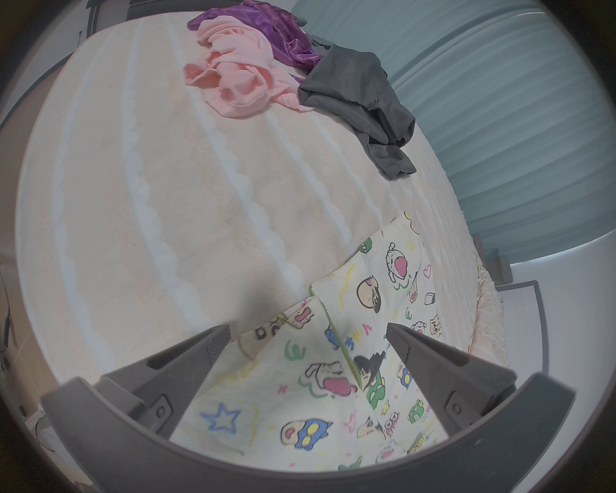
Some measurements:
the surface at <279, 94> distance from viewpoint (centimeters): 17.4
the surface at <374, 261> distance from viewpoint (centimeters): 17.8
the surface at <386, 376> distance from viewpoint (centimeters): 16.4
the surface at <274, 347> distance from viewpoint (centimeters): 10.4
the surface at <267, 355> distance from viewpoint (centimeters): 10.0
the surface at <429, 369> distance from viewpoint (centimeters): 5.0
